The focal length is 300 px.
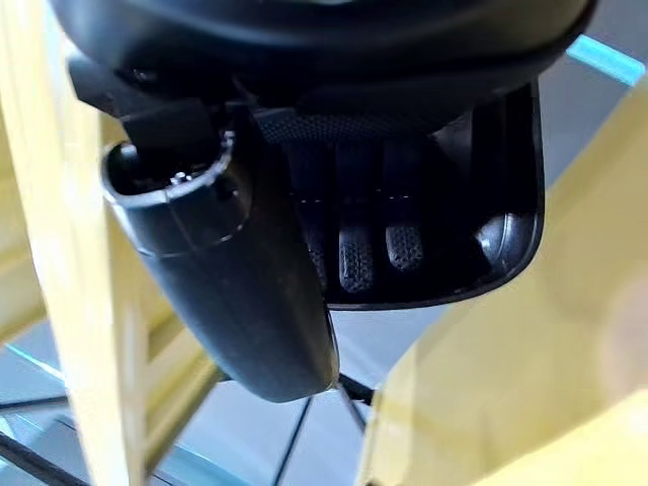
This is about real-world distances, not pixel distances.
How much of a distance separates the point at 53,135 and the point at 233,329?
3.79 inches

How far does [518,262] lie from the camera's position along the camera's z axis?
0.114 m

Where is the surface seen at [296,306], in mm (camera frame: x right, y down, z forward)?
(-6, 12, 70)

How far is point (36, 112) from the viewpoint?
0.328 ft

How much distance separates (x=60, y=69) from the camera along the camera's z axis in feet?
0.292

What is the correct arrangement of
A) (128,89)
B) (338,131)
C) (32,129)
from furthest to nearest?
(32,129) → (338,131) → (128,89)

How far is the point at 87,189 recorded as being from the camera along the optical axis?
0.108 m

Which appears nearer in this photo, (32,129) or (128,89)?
(128,89)

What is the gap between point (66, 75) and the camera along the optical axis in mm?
87

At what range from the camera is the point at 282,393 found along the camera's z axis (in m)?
0.086

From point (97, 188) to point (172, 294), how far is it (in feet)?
0.232

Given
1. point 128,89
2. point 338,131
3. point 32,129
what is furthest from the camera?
point 32,129

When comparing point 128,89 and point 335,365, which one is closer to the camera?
point 128,89

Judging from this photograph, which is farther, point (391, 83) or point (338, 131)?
point (338, 131)

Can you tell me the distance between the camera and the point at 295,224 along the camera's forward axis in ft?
0.223

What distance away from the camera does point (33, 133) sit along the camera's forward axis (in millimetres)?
104

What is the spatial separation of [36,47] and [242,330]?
10.5 centimetres

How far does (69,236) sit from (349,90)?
130 millimetres

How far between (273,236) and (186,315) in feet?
0.084

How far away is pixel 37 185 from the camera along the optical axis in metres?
0.117

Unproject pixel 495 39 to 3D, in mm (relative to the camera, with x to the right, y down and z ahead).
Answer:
(26, -32, 45)

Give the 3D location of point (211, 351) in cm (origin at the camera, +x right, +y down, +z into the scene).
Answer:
(-2.7, 2.4, 7.5)
